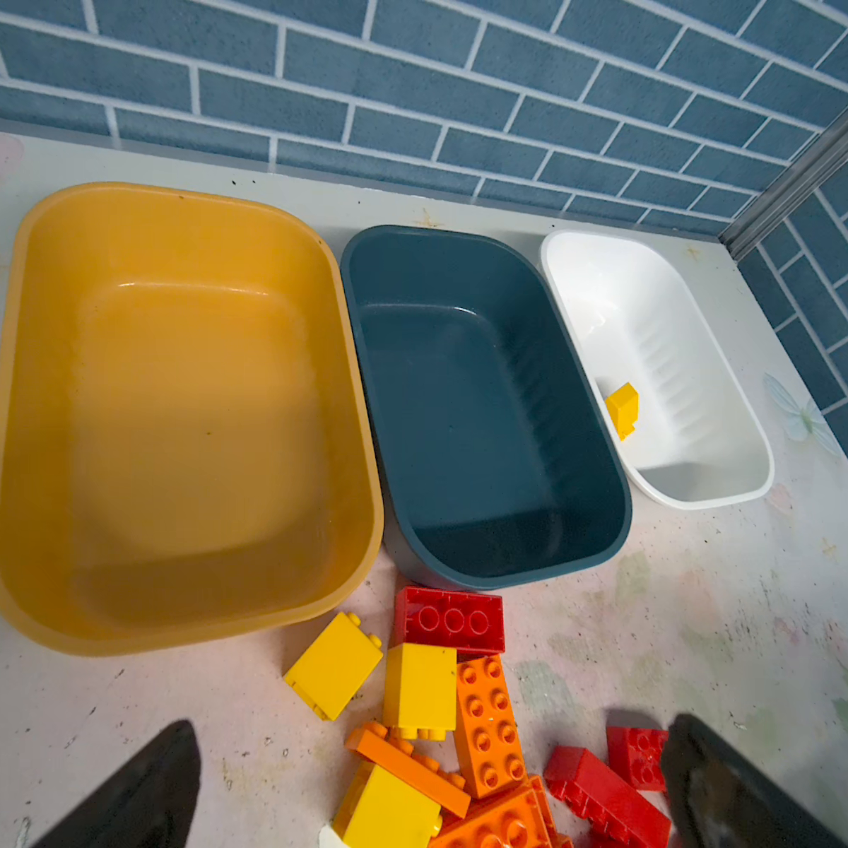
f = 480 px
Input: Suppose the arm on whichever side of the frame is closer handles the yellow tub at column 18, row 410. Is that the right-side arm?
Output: no
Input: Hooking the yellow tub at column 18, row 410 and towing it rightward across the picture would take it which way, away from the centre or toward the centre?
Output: toward the centre
